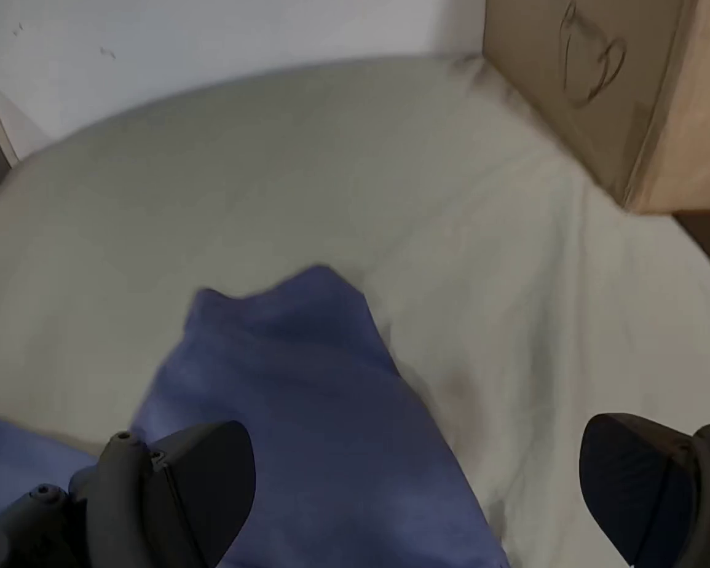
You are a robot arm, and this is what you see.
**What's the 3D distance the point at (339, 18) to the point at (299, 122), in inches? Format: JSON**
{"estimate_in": 15.8}

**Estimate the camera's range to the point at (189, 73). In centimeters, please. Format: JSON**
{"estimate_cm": 69.9}

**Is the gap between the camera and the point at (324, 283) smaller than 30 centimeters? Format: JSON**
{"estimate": true}

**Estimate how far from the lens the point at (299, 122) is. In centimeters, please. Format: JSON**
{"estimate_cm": 42.4}

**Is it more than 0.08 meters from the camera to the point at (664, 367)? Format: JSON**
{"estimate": true}

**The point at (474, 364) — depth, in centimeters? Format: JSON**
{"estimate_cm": 18.7}

